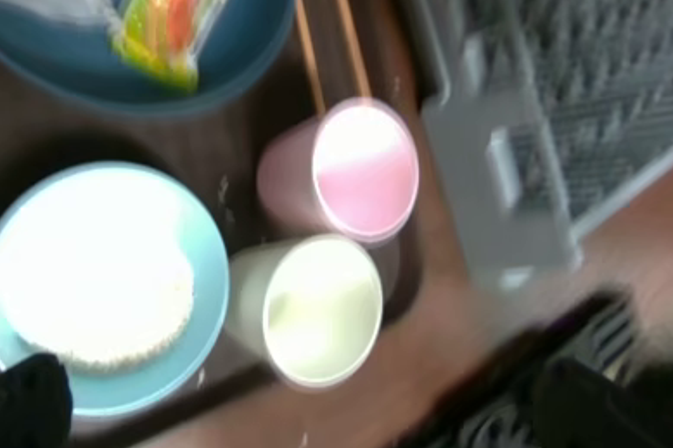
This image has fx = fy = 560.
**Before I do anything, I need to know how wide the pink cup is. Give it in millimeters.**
94

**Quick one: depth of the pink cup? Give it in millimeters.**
365

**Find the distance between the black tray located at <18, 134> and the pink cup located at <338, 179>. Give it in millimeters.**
188

